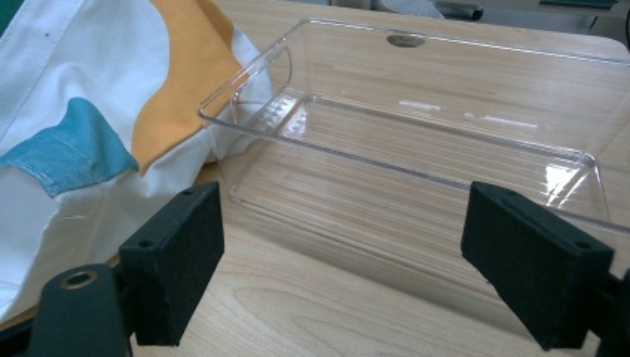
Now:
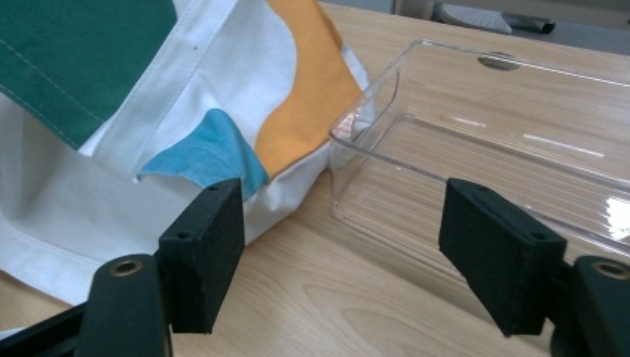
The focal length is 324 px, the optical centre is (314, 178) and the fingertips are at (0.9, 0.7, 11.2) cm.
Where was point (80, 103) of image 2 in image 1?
out of view
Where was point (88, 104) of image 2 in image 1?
out of view
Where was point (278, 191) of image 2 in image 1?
[156, 177]
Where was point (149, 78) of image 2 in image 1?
out of view
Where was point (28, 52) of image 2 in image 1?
out of view
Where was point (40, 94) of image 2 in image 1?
out of view
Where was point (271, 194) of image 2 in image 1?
[146, 180]
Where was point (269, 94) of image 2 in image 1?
[147, 81]
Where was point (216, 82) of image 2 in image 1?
[91, 73]
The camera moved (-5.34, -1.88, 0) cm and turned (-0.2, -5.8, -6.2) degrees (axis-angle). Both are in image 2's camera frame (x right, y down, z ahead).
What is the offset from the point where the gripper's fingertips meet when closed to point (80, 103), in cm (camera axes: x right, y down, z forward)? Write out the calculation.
Same point in image 1: out of view, so can't triangulate
Estimated depth ≈ 19.6 cm
Right of the camera ≈ -14.3 cm
Down from the camera ≈ -4.6 cm
Offset = (right, down, depth) − fingertips = (-14.3, -4.6, 19.6) − (0.9, 0.7, 11.2) = (-15.2, -5.3, 8.4) cm
If I closed now, would that point be between the fingertips? no
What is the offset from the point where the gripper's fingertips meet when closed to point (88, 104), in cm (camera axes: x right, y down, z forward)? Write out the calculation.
Same point in image 1: out of view, so can't triangulate
Estimated depth ≈ 19.9 cm
Right of the camera ≈ -14.1 cm
Down from the camera ≈ -4.6 cm
Offset = (right, down, depth) − fingertips = (-14.1, -4.6, 19.9) − (0.9, 0.7, 11.2) = (-15.0, -5.3, 8.7) cm
If I closed now, would that point be between the fingertips? no
